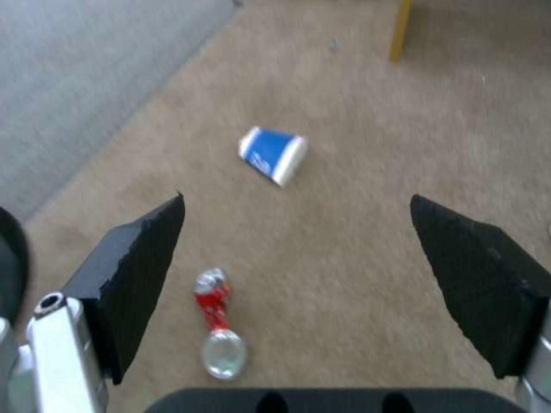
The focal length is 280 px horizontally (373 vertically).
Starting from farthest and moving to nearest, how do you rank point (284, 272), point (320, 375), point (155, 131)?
point (155, 131), point (284, 272), point (320, 375)

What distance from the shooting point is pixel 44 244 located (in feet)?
1.57

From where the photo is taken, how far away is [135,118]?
2.220 ft

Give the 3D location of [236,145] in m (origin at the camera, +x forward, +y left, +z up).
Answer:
(0.604, 0.088, 0.096)

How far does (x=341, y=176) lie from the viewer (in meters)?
0.54

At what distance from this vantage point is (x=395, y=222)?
18.75 inches

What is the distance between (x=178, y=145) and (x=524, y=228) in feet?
2.16

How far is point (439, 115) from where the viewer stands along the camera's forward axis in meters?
0.64

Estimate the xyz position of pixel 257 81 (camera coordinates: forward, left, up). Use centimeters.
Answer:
(74.9, 5.2, 24.9)

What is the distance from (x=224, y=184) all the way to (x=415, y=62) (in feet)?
1.99

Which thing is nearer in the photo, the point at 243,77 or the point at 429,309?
the point at 429,309

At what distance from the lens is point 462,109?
0.65 m

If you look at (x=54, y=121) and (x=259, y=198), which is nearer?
(x=259, y=198)

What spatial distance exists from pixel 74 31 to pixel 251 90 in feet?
2.46

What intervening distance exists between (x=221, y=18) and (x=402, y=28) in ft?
2.04

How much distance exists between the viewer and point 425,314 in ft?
1.27

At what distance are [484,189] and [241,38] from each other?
741mm

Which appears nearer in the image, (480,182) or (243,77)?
(480,182)

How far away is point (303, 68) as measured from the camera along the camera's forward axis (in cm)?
77.8

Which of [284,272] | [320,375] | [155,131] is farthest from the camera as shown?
[155,131]

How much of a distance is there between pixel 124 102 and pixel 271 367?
648 mm

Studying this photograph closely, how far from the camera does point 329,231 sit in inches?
18.59

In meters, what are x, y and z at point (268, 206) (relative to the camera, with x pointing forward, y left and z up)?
(0.506, 0.014, -0.002)
